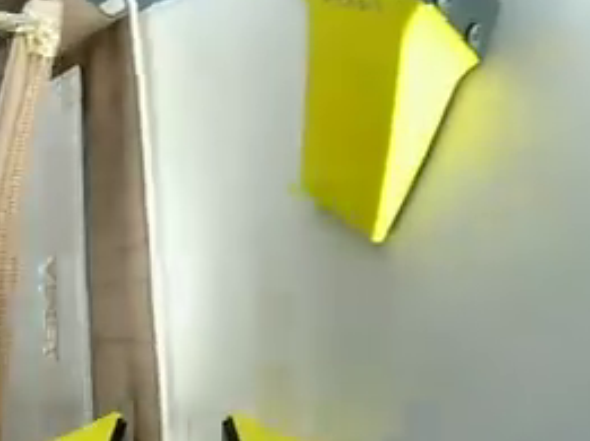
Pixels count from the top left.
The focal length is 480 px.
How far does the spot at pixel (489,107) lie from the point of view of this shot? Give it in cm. The spot at pixel (489,107) sits about 7.6 cm away.
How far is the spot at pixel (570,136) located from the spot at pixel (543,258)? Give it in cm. roughly 2.0 cm
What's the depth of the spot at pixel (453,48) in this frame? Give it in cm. The spot at pixel (453,48) sits about 7.2 cm away.
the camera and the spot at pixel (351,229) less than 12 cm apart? Yes
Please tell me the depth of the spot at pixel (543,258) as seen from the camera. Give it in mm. Approximately 68 mm.
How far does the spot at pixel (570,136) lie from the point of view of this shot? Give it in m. Close to 0.067 m.
